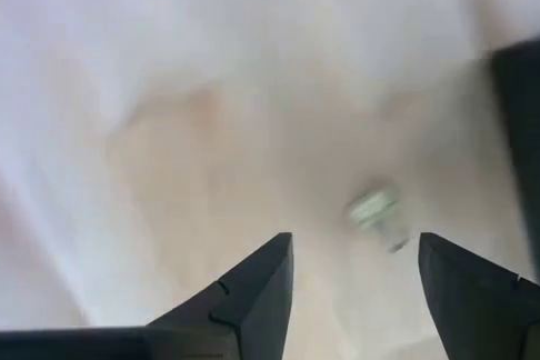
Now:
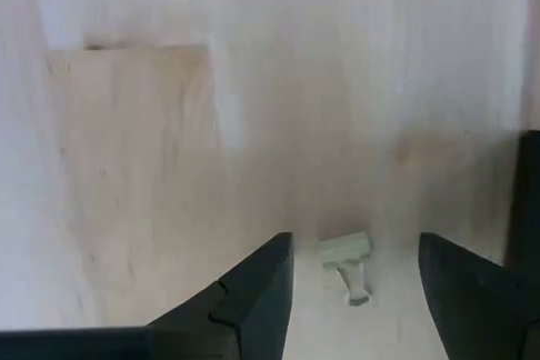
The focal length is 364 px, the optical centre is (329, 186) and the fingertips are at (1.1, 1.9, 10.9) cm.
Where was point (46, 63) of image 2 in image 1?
[106, 140]
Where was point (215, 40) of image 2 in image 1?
[217, 77]
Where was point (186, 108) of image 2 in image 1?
[212, 136]
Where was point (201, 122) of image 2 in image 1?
[227, 143]
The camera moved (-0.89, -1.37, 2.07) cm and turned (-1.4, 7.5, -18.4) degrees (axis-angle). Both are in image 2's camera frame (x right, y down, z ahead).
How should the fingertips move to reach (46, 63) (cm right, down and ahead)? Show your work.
Match in image 1: (106, 140)
Lens distortion: small, but the point shifts too little to triangulate reliably
Estimated depth ≈ 9.7 cm
Right of the camera = (x - centre x) · depth / focal length = (46 - 329) · 9.7 / 364 = -7.5 cm
Down from the camera = (y - centre y) · depth / focal length = (63 - 186) · 9.7 / 364 = -3.3 cm
From the fingertips = (right, down, depth) - fingertips = (-7.5, -3.3, 9.7) - (1.1, 1.9, 10.9) = (-8.6, -5.2, -1.2) cm
If I closed now, would that point be between the fingertips? no
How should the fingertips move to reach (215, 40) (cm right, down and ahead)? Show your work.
Match in image 1: (217, 77)
Lens distortion: small
Corrected for the turn = (217, 77) rotated by (1.4, -7.5, 18.4) degrees = (207, 23)
Shift in y = 23 - 40 = -17 px
Pixels from centre = 23 - 186 = -163 px
Depth = (focal length · move down - pixels from centre · move ahead) / shift = (364 · (-1.37) - (-163) · 2.07) / (-17) = (-498.68 - (-337.41)) / (-17) = -161.27 / (-17) = 9.5 cm
Right of the camera = (x - centre x) · depth / focal length = (215 - 329) · 9.5 / 364 = -3.0 cm
Down from the camera = (y - centre y) · depth / focal length = (40 - 186) · 9.5 / 364 = -3.8 cm
From the fingertips = (right, down, depth) - fingertips = (-3.0, -3.8, 9.5) - (1.1, 1.9, 10.9) = (-4.1, -5.7, -1.4) cm
If I closed now, would that point be between the fingertips? no
